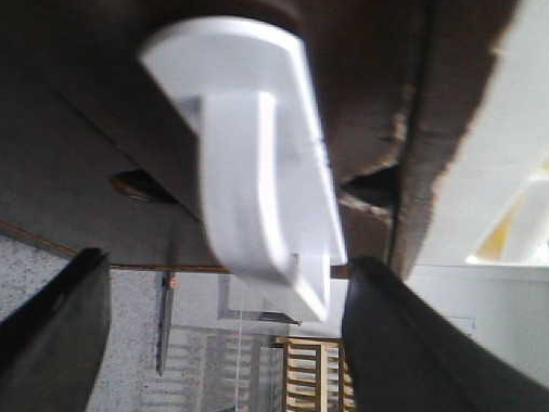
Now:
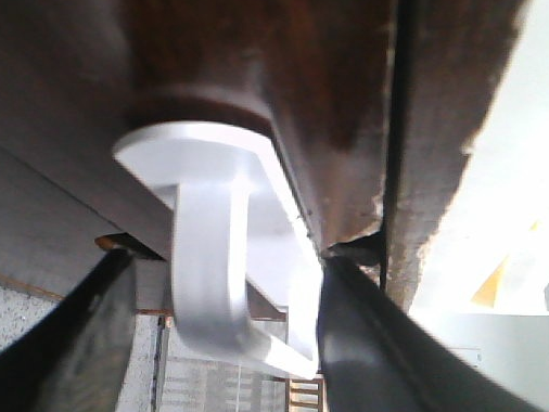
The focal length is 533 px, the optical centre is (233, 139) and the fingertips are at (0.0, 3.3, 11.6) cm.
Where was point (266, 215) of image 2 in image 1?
[290, 135]
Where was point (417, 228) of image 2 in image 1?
[435, 154]
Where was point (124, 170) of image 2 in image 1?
[147, 79]
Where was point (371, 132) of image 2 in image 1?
[400, 32]
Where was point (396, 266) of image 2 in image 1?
[410, 203]
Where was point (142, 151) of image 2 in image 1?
[168, 52]
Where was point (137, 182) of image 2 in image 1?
[160, 95]
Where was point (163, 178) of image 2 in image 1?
[188, 88]
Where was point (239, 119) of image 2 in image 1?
[267, 16]
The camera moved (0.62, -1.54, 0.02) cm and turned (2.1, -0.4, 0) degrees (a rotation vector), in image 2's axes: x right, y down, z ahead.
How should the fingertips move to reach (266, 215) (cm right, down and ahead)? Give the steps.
Same point in image 1: (290, 135)
Lens distortion: small
Corrected for the turn = (290, 135) rotated by (-2.1, 0.4, 0) degrees = (294, 155)
Parallax in y = 155 - 215 = -60 px
Pixels from centre = 155 - 139 = 16 px
Depth = (focal length * move down - pixels from centre * move ahead) / parallax = (533 * (-1.54) - 16 * 0.02) / (-60) = (-820.82 - 0.32) / (-60) = -821.14 / (-60) = 13.7 cm
Right of the camera = (x - centre x) * depth / focal length = (266 - 233) * 13.7 / 533 = 0.8 cm
Down from the camera = (y - centre y) * depth / focal length = (215 - 139) * 13.7 / 533 = 2.0 cm
Offset = (right, down, depth) - fingertips = (0.8, 2.0, 13.7) - (0.0, 3.3, 11.6) = (0.8, -1.3, 2.1) cm
Would closing now pinch that exact spot? no
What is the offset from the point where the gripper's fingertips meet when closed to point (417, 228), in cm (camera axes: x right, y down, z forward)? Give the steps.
Same point in image 1: (435, 154)
Lens distortion: small
Corrected for the turn = (435, 154) rotated by (-2.1, 0.4, 0) degrees = (440, 174)
Parallax in y = 174 - 228 = -54 px
Pixels from centre = 174 - 139 = 35 px
Depth = (focal length * move down - pixels from centre * move ahead) / parallax = (533 * (-1.54) - 35 * 0.02) / (-54) = (-820.82 - 0.7) / (-54) = -821.52 / (-54) = 15.2 cm
Right of the camera = (x - centre x) * depth / focal length = (417 - 233) * 15.2 / 533 = 5.2 cm
Down from the camera = (y - centre y) * depth / focal length = (228 - 139) * 15.2 / 533 = 2.5 cm
Offset = (right, down, depth) - fingertips = (5.2, 2.5, 15.2) - (0.0, 3.3, 11.6) = (5.2, -0.8, 3.6) cm
Would closing now pinch that exact spot? no
